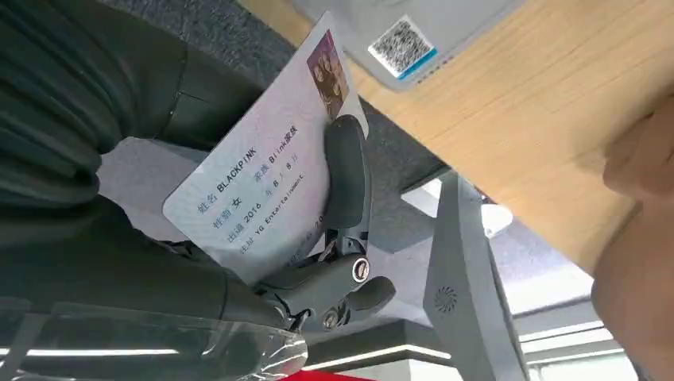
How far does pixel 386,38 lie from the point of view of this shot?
Roughly 15.2 cm.
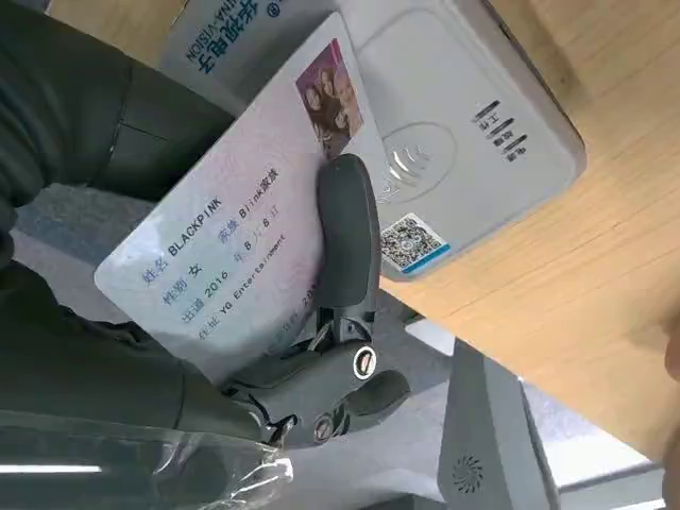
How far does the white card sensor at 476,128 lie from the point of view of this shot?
Roughly 13.7 cm.
